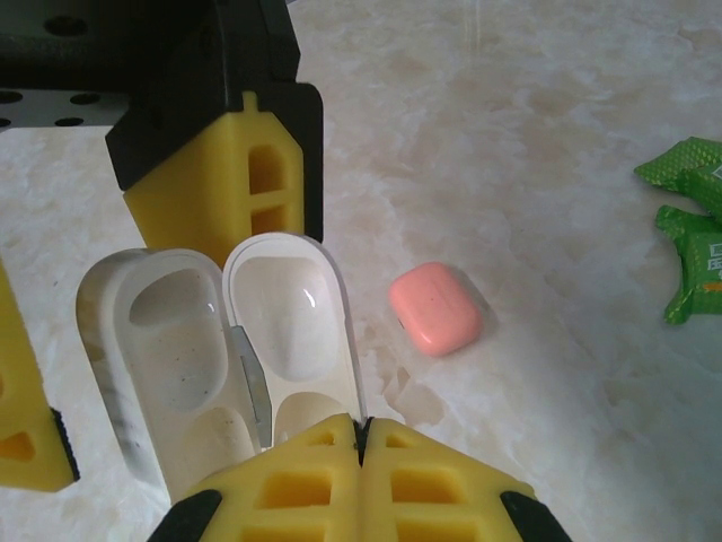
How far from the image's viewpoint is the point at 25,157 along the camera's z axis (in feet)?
1.58

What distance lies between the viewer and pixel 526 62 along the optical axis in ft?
1.33

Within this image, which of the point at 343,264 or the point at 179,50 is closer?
the point at 179,50

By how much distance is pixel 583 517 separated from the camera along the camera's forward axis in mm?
215

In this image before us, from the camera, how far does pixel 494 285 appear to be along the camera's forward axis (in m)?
0.29

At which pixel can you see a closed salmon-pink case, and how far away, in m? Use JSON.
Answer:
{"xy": [436, 307], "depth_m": 0.267}

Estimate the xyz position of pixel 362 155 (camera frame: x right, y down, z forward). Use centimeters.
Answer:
(0.1, -10.3, 38.1)

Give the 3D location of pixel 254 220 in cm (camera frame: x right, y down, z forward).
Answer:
(-2.4, -1.2, 9.8)

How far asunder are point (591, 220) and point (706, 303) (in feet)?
0.28

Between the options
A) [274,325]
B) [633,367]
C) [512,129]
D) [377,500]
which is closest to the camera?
[377,500]

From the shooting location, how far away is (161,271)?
7.9cm

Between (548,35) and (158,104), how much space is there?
432 mm

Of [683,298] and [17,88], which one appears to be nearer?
[17,88]

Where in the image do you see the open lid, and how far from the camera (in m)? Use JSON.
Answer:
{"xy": [288, 315], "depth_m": 0.084}

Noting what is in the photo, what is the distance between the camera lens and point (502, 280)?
0.29m

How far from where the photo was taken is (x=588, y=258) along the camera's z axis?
0.29 m

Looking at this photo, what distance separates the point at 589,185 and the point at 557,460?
194mm

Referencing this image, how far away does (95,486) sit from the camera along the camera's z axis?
0.27 metres
